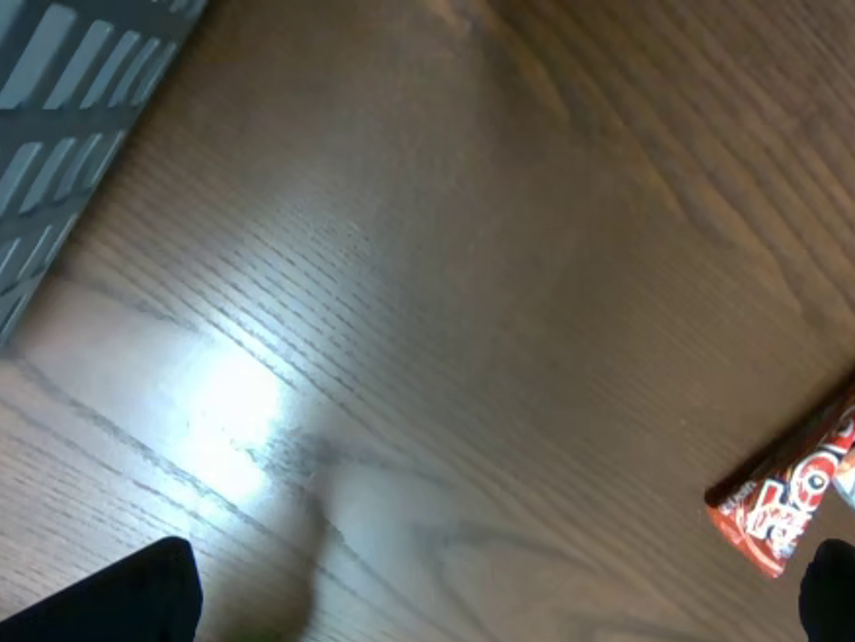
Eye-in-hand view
Work out where to send the fingers, relative to themselves, to reach the grey slatted basket at (14, 80).
To get to the grey slatted basket at (14, 80): 10.4 cm left, 6.5 cm up and 7.7 cm forward.
